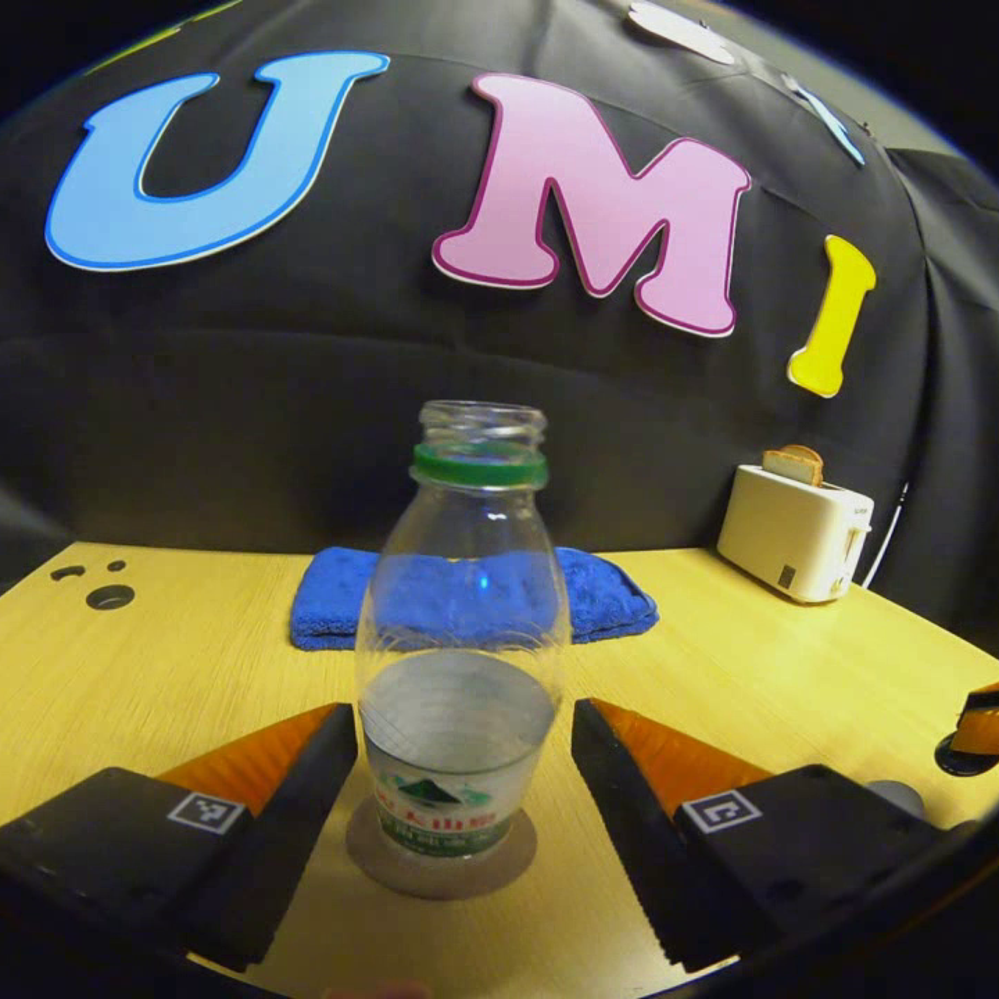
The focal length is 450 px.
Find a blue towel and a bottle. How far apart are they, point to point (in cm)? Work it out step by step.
Blue towel: at (609, 605), depth ≈ 39.9 cm
Bottle: at (461, 640), depth ≈ 10.0 cm
Gap across the image ≈ 14.7 cm
Depth gap = 39.9 − 10.0 = 29.9 cm
Distance = √(gap across the image² + depth gap²) = √(14.7² + 29.9²) = 33.3 cm
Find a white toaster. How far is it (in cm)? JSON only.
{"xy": [794, 522], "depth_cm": 48.6}
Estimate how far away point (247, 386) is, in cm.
35.0
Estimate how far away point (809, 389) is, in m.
0.53
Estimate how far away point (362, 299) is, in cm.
33.5
